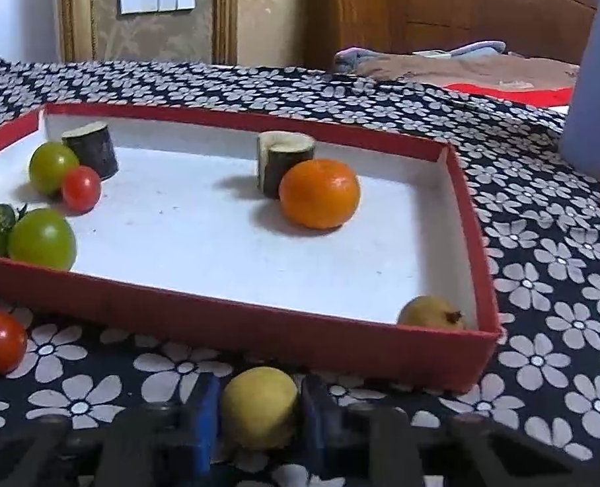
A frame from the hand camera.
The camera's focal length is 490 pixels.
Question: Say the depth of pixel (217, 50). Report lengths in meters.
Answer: The depth is 1.108 m.

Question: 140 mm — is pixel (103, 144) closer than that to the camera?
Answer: Nope.

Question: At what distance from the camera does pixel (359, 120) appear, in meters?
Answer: That's 0.472 m.

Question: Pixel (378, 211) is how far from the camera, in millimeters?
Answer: Looks like 302 mm.

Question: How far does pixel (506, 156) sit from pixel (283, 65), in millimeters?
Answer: ~953 mm

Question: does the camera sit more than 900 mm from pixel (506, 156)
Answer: Nope.

